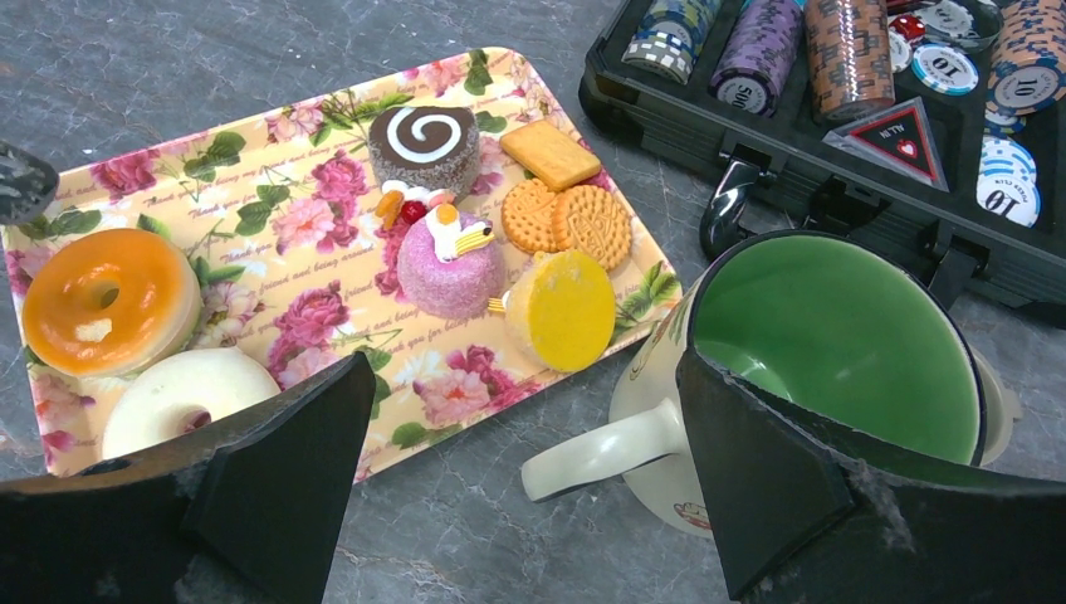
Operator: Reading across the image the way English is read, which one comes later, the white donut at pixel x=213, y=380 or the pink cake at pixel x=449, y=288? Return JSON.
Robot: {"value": "the pink cake"}
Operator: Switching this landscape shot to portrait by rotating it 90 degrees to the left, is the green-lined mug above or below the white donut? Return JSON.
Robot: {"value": "above"}
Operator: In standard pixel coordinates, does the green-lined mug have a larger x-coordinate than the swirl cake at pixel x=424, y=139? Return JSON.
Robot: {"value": "yes"}
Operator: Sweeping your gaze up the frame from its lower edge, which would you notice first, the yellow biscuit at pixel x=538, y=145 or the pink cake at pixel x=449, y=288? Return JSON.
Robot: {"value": "the pink cake"}
